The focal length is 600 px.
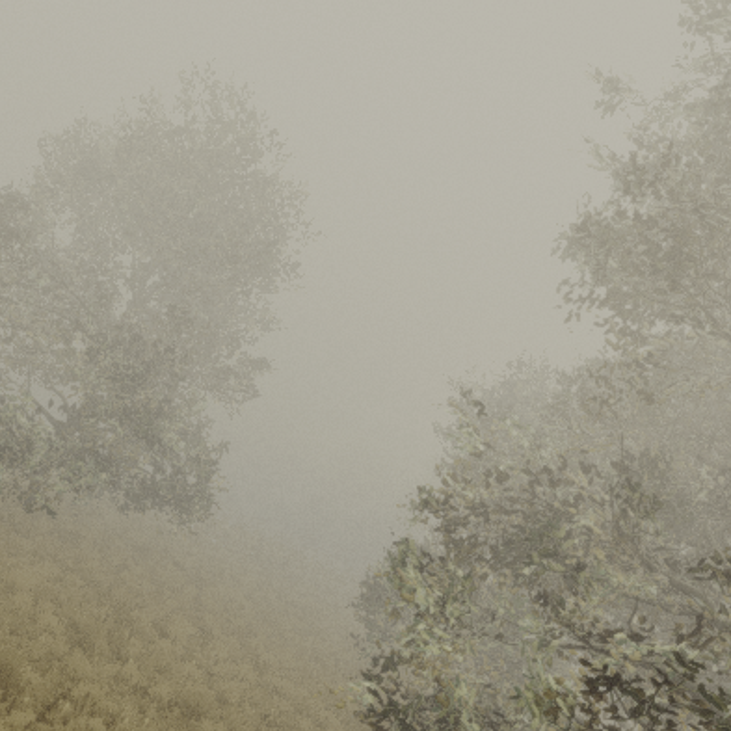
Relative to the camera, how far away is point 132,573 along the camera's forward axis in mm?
18136

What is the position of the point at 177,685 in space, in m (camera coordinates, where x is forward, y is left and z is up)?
(11.27, 3.77, -6.32)

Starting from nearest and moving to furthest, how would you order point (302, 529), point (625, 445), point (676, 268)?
point (676, 268)
point (625, 445)
point (302, 529)

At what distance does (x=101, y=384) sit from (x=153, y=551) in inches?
352

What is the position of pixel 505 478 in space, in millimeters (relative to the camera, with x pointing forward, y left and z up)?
(11544, -2454, -2110)

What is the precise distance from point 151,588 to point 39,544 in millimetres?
3757

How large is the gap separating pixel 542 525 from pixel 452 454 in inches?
509

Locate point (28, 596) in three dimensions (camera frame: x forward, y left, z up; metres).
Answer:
(11.91, 7.34, -5.01)

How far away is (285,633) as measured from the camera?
67.7 feet

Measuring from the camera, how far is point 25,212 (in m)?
18.0

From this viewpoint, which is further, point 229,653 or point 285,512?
point 285,512

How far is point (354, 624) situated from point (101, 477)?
1723 centimetres

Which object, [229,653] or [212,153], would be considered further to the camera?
[212,153]

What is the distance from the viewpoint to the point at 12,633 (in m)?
10.6

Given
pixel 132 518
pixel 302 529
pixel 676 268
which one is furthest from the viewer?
pixel 302 529

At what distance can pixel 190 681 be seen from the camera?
11745 mm

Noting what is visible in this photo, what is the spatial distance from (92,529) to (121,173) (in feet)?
43.6

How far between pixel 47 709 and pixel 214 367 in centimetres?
1643

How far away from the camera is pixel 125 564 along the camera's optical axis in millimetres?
18722

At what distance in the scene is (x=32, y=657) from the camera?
957 cm

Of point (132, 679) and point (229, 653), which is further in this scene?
point (229, 653)

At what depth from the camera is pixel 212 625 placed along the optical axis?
1730 cm

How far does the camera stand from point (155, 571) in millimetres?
20067
